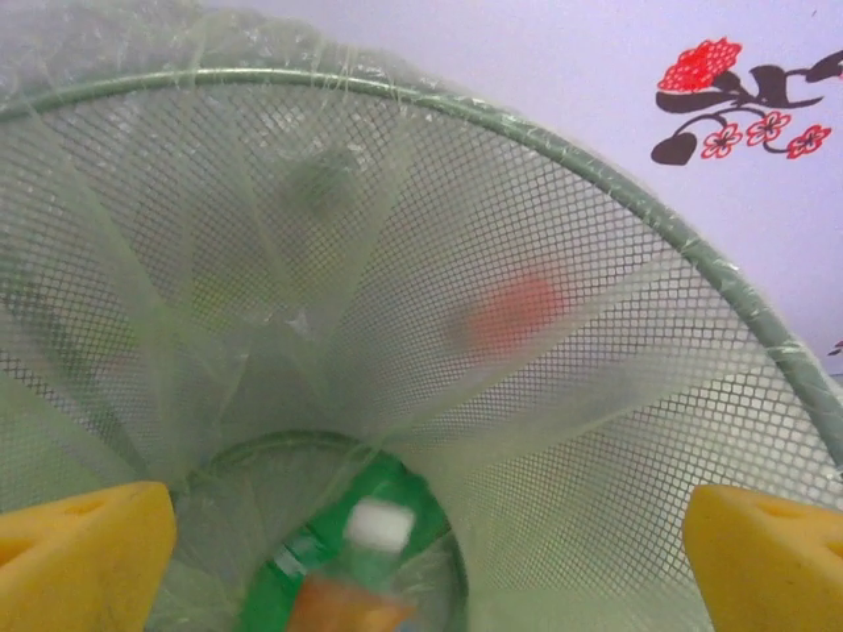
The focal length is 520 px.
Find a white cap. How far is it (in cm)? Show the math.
Location: (378, 526)
Edge pixels: (351, 517), (410, 533)
Size in the image = √((410 − 351)² + (533 − 517)²) = 61 px
True size ≈ 4.2 cm
Depth = focal length × true size ÷ size in the image = 520 × 4.2 ÷ 61 = 35.8 cm
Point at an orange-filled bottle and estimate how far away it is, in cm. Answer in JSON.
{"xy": [344, 598], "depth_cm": 32.0}
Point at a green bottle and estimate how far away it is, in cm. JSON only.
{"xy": [385, 479], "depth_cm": 36.5}
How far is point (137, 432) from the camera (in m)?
0.249
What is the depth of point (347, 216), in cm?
22.4
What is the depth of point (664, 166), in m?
0.265
